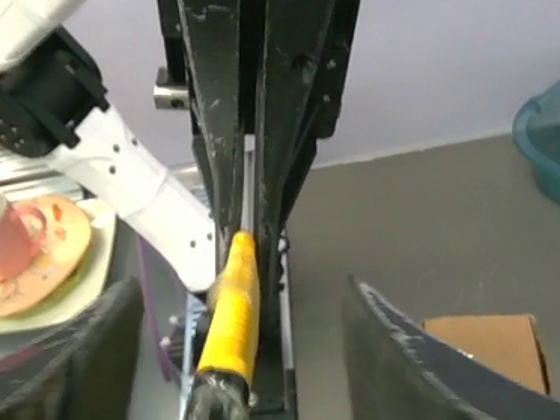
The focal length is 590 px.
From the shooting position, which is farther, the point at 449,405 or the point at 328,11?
the point at 328,11

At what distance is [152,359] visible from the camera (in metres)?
0.700

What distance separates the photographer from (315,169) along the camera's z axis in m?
0.857

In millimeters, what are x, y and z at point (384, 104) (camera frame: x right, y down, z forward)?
(145, -147, 828)

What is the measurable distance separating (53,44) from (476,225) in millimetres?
522

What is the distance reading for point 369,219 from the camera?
0.775m

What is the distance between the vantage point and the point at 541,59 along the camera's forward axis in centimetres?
78.7

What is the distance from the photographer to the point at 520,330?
387 mm

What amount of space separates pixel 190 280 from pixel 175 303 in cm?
18.9

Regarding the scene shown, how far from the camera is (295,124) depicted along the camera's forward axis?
0.200 meters

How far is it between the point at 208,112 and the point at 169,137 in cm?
68.6

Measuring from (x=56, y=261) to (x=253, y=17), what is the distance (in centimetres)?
67.3

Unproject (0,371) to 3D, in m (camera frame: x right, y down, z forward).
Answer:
(-0.042, 0.024, 0.087)

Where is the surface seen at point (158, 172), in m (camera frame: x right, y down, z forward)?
(-0.110, -0.034, 0.532)

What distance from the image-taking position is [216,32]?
190mm

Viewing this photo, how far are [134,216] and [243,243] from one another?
0.356 m

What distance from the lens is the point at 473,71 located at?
79.6cm

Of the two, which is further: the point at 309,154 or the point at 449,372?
the point at 309,154

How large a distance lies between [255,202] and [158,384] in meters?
0.531

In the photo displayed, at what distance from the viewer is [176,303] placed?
0.747 m

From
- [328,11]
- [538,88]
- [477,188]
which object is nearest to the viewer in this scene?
[328,11]

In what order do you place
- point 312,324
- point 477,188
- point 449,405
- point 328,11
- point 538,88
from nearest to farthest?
1. point 449,405
2. point 328,11
3. point 312,324
4. point 477,188
5. point 538,88

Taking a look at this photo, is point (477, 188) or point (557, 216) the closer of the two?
point (557, 216)
